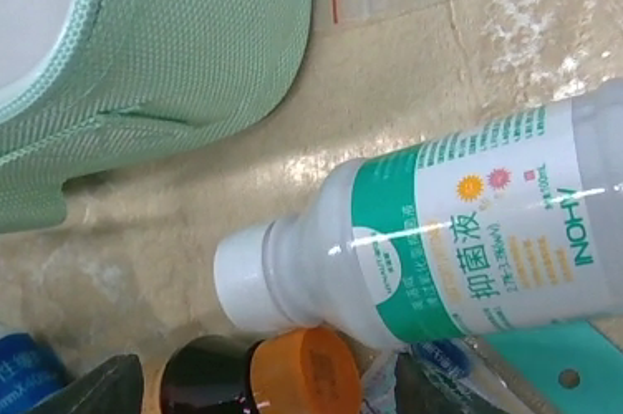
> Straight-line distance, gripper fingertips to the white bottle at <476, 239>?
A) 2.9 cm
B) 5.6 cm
B)
